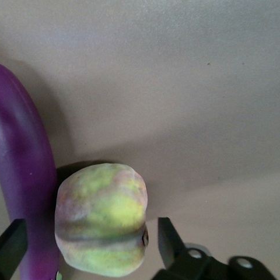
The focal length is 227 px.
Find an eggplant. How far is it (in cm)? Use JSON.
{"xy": [16, 164], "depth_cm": 14.7}
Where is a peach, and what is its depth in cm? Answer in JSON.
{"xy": [101, 218], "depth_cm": 13.9}
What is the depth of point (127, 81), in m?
0.163
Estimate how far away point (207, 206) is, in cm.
20.6
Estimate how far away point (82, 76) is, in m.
0.160
